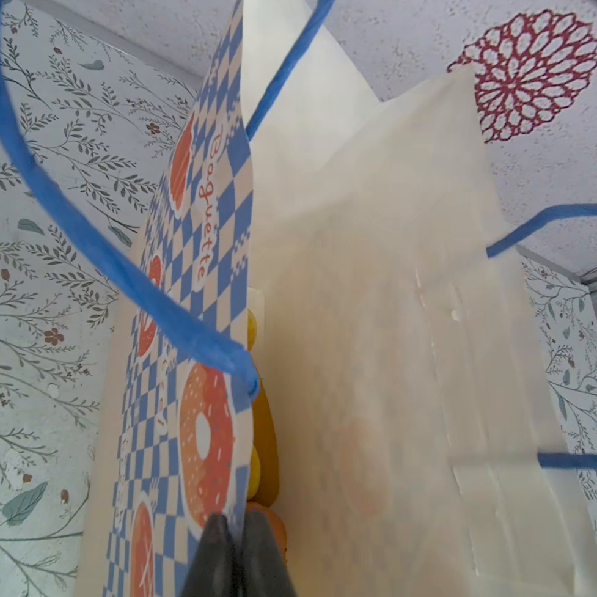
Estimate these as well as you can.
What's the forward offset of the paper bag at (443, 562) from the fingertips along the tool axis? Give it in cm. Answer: Around 4.2 centimeters to go.
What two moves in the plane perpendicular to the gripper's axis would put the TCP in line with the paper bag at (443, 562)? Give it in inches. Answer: Move 3.3 inches to the right and 3.0 inches down.
